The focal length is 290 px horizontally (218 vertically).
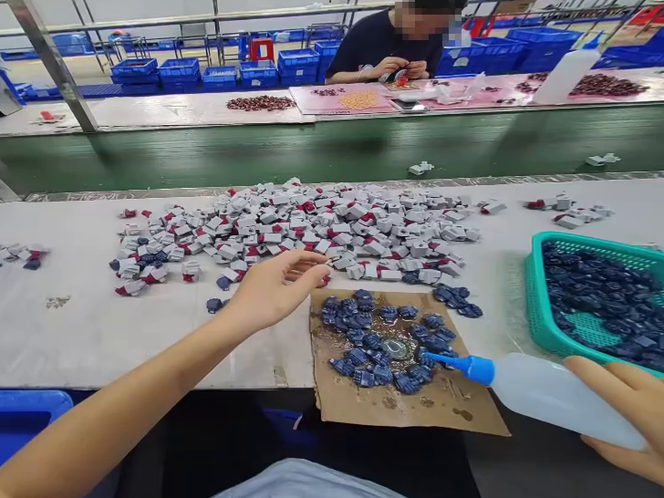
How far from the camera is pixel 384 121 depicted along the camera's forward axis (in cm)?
90.2

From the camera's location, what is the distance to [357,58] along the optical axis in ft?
3.933

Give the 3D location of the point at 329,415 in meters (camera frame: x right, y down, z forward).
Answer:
(-0.009, 0.206, 0.306)

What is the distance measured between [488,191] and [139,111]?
3.434 feet

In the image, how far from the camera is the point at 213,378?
0.996ft

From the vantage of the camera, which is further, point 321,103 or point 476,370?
point 321,103

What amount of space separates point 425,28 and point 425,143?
53.4 cm

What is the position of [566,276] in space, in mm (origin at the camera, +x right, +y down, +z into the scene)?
(278, 41, 495)

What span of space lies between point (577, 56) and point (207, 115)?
99.2cm

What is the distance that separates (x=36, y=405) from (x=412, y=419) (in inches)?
14.39

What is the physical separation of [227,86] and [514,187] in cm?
363.2

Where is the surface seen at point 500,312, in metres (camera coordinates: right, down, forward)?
(0.187, 0.097, 0.450)

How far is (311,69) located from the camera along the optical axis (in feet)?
10.253

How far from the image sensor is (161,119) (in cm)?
76.6

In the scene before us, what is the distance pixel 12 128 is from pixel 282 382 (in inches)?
48.09

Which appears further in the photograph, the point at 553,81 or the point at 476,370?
the point at 553,81

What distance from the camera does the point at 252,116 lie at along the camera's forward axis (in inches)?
32.67

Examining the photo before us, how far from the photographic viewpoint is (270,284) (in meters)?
0.251

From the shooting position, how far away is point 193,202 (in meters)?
0.468

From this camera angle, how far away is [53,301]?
0.305 meters
